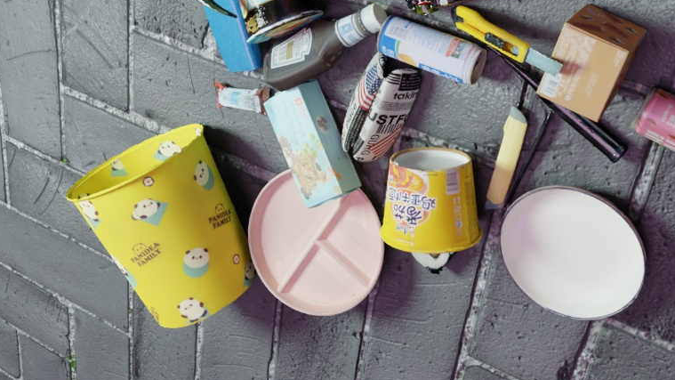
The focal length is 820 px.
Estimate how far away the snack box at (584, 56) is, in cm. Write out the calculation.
Edge pixels: (611, 13), (568, 109)
Physical span ≈ 12.0 cm
Span in the image = √((611 - 568)² + (109 - 13)²) = 105 px
Distance = focal length · physical span / span in the image = 820 · 12.0 / 105 = 93.7 cm
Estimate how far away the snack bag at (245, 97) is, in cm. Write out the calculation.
Edge pixels: (215, 90), (270, 96)
Physical span ≈ 8.5 cm
Span in the image = √((270 - 215)² + (96 - 90)²) = 55 px
Distance = focal length · physical span / span in the image = 820 · 8.5 / 55 = 126.7 cm
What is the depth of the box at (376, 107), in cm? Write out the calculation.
Edge pixels: (401, 62), (356, 161)
Physical span ≈ 15.0 cm
Span in the image = √((401 - 356)² + (161 - 62)²) = 109 px
Distance = focal length · physical span / span in the image = 820 · 15.0 / 109 = 112.8 cm
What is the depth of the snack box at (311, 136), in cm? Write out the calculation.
Edge pixels: (289, 90), (335, 199)
Physical span ≈ 17.1 cm
Span in the image = √((335 - 289)² + (199 - 90)²) = 118 px
Distance = focal length · physical span / span in the image = 820 · 17.1 / 118 = 118.8 cm
